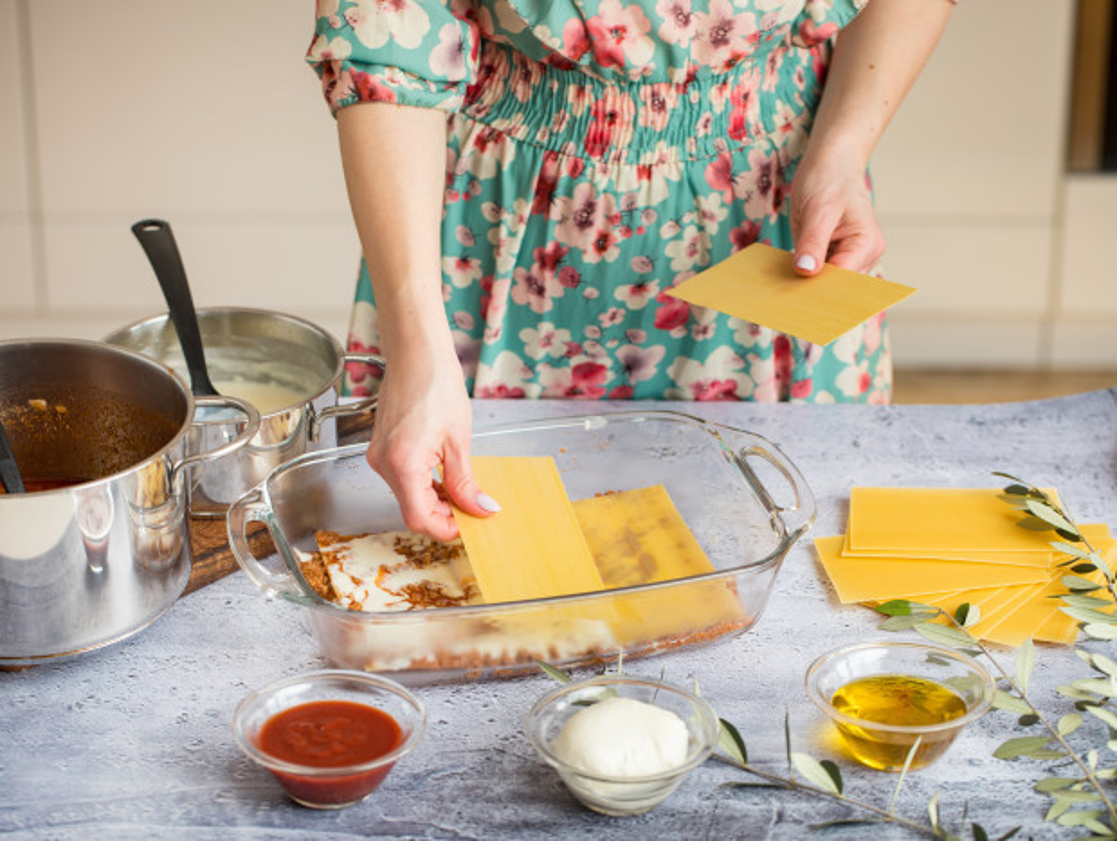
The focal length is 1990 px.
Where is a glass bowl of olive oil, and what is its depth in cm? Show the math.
Position in the image: (899, 699)
Edge pixels: (808, 694), (991, 703)
Size in pixels = sqrt((991 - 808)^2 + (703 - 694)^2) = 183 px
Real size: about 11.4 cm
Depth = focal length * real size / size in pixels = 1990 * 11.4 / 183 = 124.0 cm
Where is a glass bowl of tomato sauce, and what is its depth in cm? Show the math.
Position in the image: (330, 733)
Edge pixels: (236, 739), (426, 728)
Size in pixels = sqrt((426 - 236)^2 + (739 - 728)^2) = 190 px
Real size: about 11.3 cm
Depth = focal length * real size / size in pixels = 1990 * 11.3 / 190 = 118.4 cm
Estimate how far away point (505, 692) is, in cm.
129.5
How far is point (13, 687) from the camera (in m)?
1.290
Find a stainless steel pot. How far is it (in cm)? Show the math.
Position in the image: (249, 373)
Edge pixels: (155, 316), (332, 445)
Size in pixels = sqrt((332 - 155)^2 + (445 - 316)^2) = 219 px
Real size: about 17.6 cm
Depth = focal length * real size / size in pixels = 1990 * 17.6 / 219 = 159.9 cm
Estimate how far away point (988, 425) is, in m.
1.672
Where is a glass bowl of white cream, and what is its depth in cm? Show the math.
Position in the image: (622, 739)
Edge pixels: (528, 737), (716, 742)
Size in pixels = sqrt((716 - 528)^2 + (742 - 737)^2) = 188 px
Real size: about 11.1 cm
Depth = focal length * real size / size in pixels = 1990 * 11.1 / 188 = 117.5 cm
